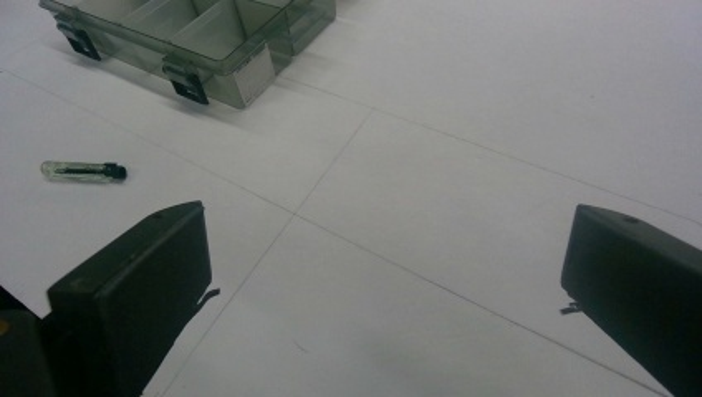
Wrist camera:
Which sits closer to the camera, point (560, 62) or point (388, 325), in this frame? point (388, 325)
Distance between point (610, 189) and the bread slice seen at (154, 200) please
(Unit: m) bread slice not found
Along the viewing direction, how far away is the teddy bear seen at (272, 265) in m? not in this picture
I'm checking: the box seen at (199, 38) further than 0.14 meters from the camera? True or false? true
